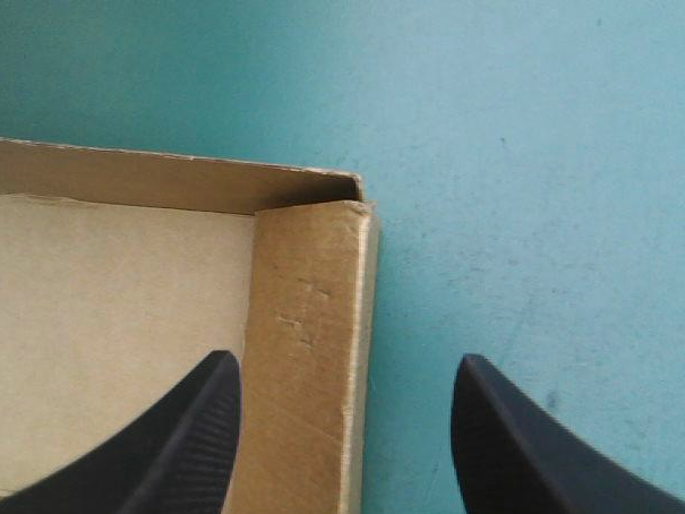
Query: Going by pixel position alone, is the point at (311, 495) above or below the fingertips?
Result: below
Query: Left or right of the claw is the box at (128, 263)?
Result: left
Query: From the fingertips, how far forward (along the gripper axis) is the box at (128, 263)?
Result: 8.0 in
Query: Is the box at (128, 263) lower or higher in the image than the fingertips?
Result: higher
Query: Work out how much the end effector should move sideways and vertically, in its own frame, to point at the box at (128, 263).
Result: left 5.0 in, then down 2.1 in
